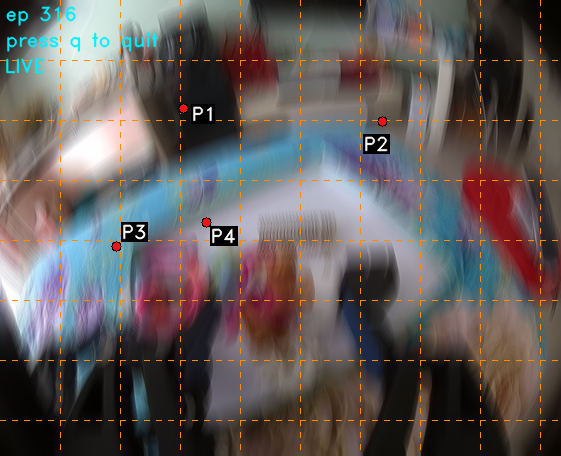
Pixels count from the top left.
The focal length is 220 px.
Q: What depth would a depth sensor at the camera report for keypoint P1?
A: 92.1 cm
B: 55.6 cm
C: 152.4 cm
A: A: 92.1 cm
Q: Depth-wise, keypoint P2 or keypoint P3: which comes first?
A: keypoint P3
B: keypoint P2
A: A: keypoint P3
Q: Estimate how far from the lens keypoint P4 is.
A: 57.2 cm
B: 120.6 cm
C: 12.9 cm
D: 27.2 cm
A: D: 27.2 cm
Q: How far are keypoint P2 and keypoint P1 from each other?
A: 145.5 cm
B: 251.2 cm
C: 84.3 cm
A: A: 145.5 cm
